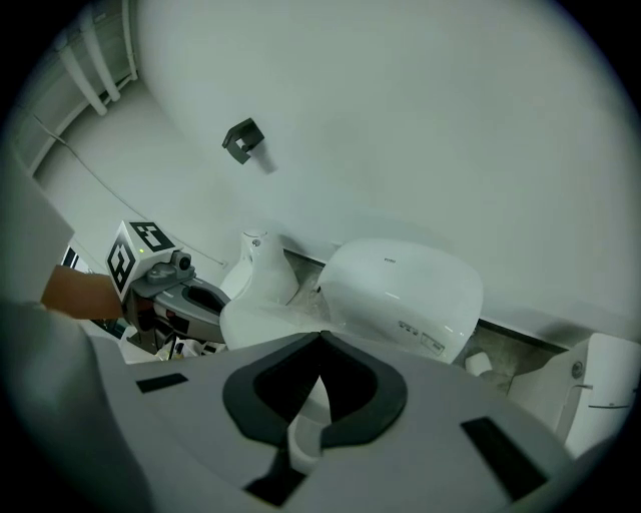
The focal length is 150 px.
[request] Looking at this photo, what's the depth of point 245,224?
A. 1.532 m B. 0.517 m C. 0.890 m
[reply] A. 1.532 m
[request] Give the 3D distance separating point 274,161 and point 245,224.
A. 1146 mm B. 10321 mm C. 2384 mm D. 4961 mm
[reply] A. 1146 mm
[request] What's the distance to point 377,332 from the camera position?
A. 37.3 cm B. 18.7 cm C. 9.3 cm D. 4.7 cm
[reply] A. 37.3 cm
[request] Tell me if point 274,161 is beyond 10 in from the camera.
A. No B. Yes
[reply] B. Yes
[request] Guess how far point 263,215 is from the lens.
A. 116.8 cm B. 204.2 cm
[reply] A. 116.8 cm
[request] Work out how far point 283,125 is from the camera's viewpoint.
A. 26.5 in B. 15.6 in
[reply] B. 15.6 in
